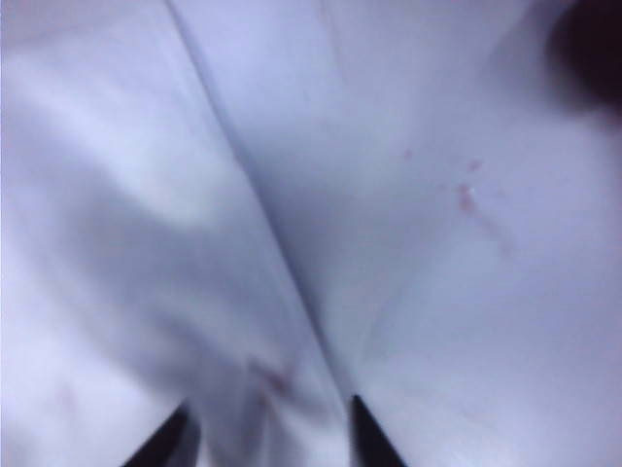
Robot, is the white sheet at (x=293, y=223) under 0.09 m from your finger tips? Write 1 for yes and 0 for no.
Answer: 1
